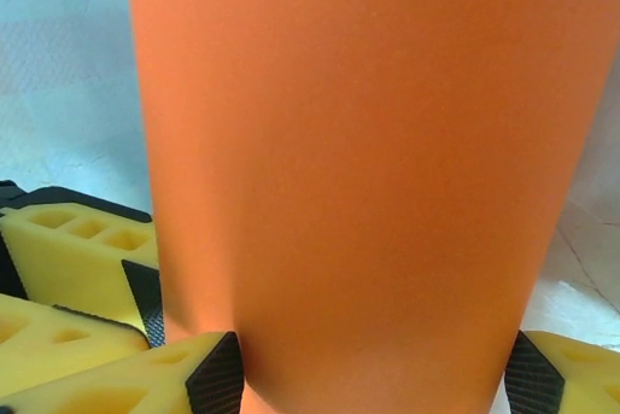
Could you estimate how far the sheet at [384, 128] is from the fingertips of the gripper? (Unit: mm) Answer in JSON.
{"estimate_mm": 51}
